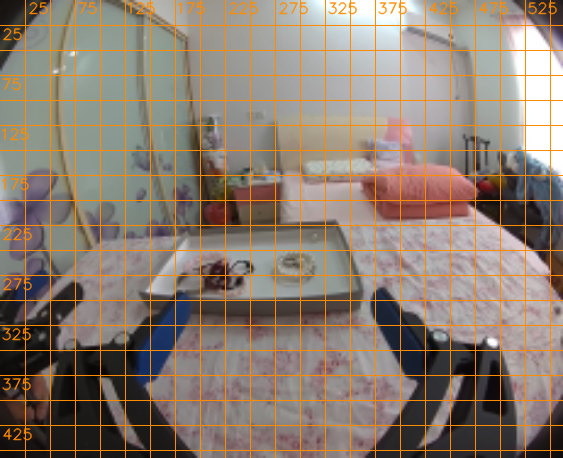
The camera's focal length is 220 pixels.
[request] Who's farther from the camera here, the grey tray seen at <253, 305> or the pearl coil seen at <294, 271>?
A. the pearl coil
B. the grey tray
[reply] A.
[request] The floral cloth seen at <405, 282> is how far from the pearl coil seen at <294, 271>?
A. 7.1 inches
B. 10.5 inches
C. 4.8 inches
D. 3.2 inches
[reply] A.
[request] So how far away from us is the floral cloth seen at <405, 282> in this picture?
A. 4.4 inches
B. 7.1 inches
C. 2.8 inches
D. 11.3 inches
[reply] D.
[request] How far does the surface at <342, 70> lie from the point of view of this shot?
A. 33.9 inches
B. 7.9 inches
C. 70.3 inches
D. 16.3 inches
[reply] C.
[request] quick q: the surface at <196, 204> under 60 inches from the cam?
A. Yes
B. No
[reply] B.
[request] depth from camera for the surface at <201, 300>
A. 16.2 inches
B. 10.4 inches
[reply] B.
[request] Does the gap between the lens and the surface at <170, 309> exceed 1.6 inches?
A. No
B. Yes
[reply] B.
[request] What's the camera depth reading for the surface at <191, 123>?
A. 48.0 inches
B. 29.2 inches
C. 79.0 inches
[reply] C.
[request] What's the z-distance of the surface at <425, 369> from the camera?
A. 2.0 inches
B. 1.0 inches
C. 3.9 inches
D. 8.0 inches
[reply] A.
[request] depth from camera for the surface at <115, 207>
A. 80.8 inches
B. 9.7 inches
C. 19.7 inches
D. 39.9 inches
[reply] D.
